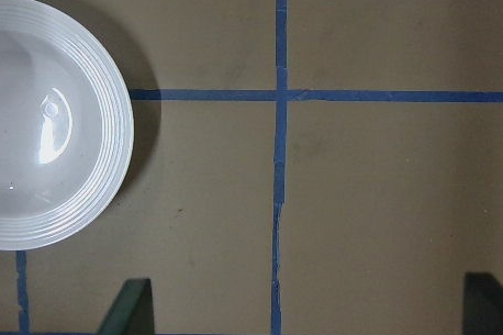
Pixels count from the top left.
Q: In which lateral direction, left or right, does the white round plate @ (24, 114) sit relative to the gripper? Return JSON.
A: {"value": "left"}
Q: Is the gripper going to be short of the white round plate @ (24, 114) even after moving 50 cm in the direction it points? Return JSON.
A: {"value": false}
